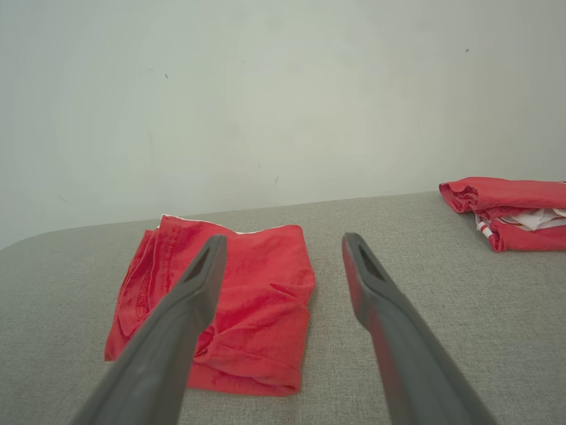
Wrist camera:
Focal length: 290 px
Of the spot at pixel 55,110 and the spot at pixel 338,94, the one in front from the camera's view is the spot at pixel 338,94.
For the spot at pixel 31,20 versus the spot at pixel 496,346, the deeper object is the spot at pixel 31,20.
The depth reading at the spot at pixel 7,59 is 26.4 in.
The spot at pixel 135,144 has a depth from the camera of 27.3 in.
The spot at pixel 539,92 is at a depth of 20.3 in.
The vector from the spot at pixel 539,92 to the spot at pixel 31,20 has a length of 40.3 in.
